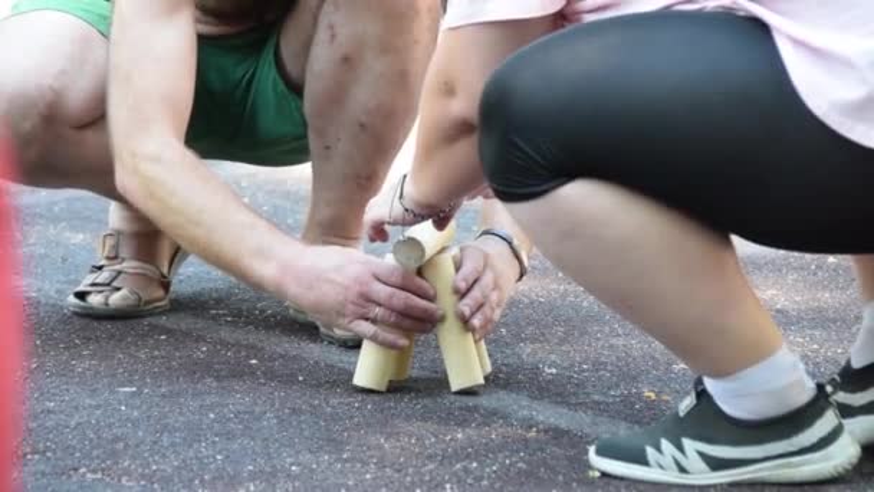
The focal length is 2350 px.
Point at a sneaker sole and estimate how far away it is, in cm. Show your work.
Location: (748, 474)
Edge pixels: (595, 468), (860, 456)
Apparent span = sqrt((860 - 595)**2 + (468 - 456)**2) = 265 px
Actual span ~ 26.1 cm
Depth = focal length * actual span / apparent span = 2350 * 26.1 / 265 = 231.5 cm
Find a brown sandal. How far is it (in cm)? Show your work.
Location: (128, 276)
Edge pixels: (74, 312), (177, 245)
Apparent span = sqrt((177 - 74)**2 + (312 - 245)**2) = 123 px
Actual span ~ 16.2 cm
Depth = focal length * actual span / apparent span = 2350 * 16.2 / 123 = 309.5 cm
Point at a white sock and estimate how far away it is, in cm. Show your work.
Location: (764, 387)
Edge pixels: (713, 399), (810, 377)
Apparent span = sqrt((810 - 713)**2 + (399 - 377)**2) = 99 px
Actual span ~ 9.7 cm
Depth = focal length * actual span / apparent span = 2350 * 9.7 / 99 = 230.3 cm
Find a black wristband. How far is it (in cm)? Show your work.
Location: (512, 248)
Edge pixels: (490, 229), (526, 274)
Apparent span = sqrt((526 - 490)**2 + (274 - 229)**2) = 58 px
Actual span ~ 6.7 cm
Depth = focal length * actual span / apparent span = 2350 * 6.7 / 58 = 271.5 cm
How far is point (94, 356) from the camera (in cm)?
281.1
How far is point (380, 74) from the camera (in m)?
2.870
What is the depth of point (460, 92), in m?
2.417
